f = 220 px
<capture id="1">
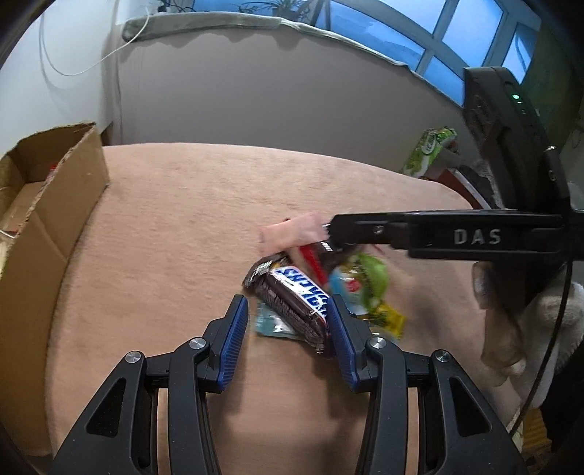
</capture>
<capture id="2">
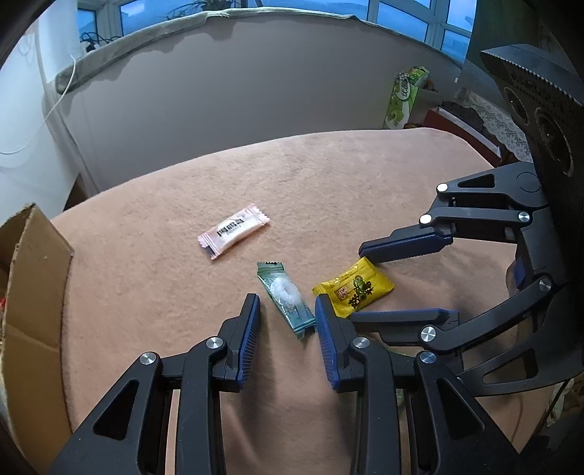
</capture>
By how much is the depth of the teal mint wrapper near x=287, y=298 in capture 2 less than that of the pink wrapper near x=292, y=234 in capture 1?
1.3 in.
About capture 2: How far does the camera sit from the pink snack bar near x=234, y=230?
5.9 in.
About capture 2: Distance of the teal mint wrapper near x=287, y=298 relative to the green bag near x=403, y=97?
34.2 in.
